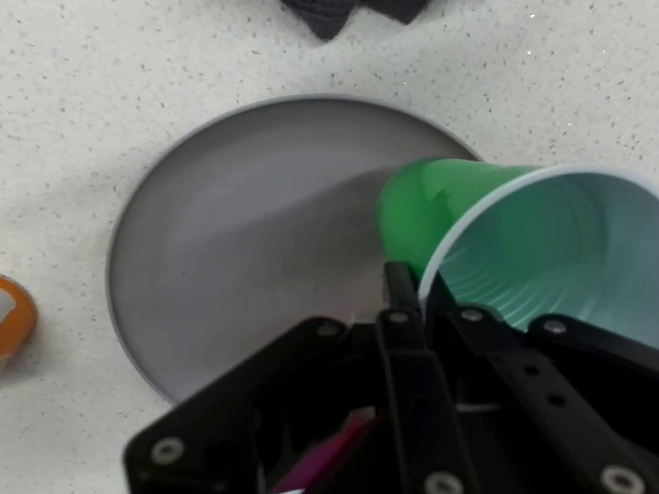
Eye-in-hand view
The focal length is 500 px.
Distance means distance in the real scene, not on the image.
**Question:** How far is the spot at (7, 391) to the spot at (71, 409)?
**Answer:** 45mm.

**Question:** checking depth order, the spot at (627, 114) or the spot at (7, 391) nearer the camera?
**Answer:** The spot at (627, 114).

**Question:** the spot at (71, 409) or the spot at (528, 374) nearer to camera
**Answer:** The spot at (528, 374).

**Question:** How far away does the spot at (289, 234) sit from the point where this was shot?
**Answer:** 313mm.

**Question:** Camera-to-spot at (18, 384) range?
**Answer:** 356mm.

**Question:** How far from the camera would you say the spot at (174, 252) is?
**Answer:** 311mm.

